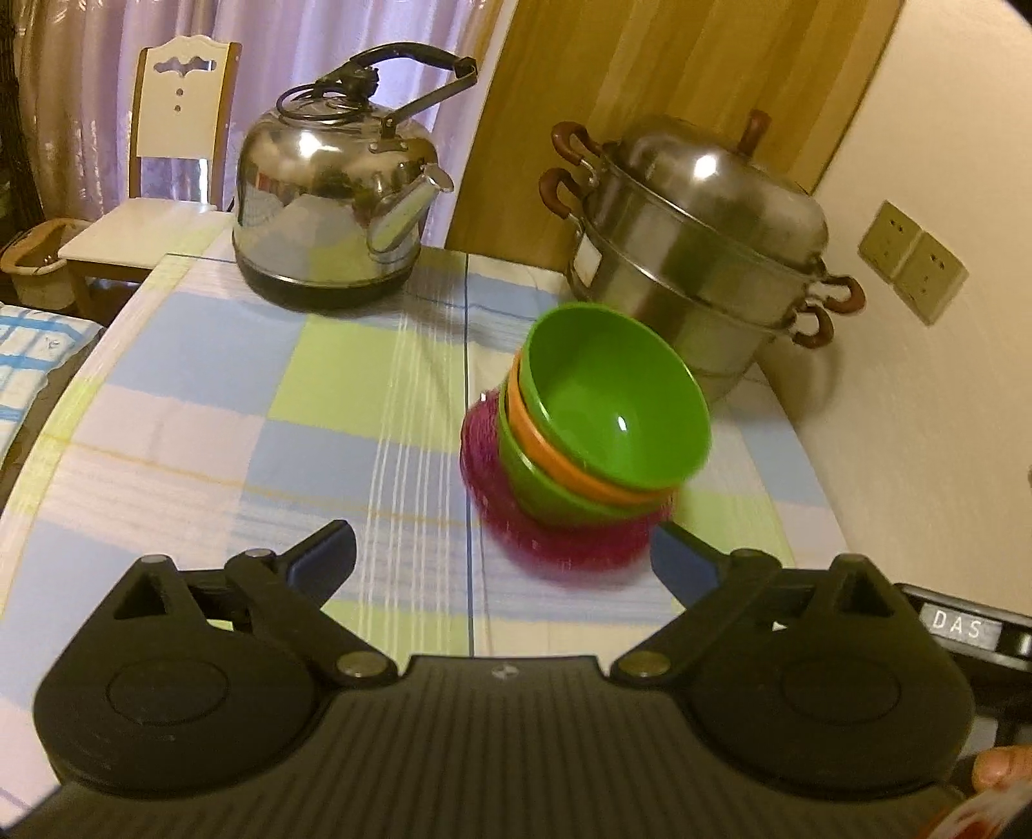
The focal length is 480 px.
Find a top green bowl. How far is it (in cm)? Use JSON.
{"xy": [604, 386], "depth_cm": 37.8}
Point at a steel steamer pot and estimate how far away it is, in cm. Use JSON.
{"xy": [693, 240], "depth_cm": 39.4}
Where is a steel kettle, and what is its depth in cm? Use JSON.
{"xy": [338, 176], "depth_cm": 38.7}
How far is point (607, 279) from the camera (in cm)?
46.8
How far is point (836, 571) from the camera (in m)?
0.079
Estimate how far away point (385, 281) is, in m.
0.489
